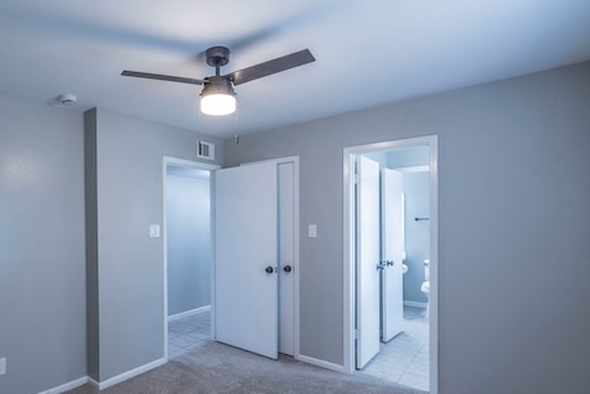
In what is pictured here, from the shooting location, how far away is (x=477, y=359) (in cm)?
259

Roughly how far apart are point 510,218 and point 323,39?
1.78 meters

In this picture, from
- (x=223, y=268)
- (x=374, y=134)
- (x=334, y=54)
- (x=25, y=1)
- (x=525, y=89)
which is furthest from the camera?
(x=223, y=268)

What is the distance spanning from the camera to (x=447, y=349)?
2700 mm

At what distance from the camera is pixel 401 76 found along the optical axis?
8.30 feet

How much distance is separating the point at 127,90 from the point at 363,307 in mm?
2782

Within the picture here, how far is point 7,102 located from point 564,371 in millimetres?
4362

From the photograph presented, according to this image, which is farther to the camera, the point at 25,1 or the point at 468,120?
the point at 468,120

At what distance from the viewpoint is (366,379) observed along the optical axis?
3051mm

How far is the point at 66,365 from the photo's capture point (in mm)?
2667

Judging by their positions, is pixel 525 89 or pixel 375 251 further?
pixel 375 251

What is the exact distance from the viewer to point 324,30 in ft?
6.22

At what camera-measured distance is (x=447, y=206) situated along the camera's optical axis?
2776 mm

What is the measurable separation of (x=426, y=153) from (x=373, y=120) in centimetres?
197

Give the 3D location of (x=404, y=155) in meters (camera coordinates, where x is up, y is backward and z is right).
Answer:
(0.55, -4.95, 1.47)

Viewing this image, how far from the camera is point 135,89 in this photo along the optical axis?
8.25 feet

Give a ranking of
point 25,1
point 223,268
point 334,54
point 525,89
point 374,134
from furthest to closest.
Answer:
1. point 223,268
2. point 374,134
3. point 525,89
4. point 334,54
5. point 25,1

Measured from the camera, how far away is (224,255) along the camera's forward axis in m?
3.92

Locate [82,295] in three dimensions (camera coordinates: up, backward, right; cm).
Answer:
(-88, -284, -191)

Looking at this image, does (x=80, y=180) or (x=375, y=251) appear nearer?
(x=80, y=180)

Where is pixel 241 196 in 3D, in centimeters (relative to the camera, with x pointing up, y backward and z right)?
(-1, -382, -62)

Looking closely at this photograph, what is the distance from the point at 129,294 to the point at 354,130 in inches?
101

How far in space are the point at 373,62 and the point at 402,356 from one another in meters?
2.93
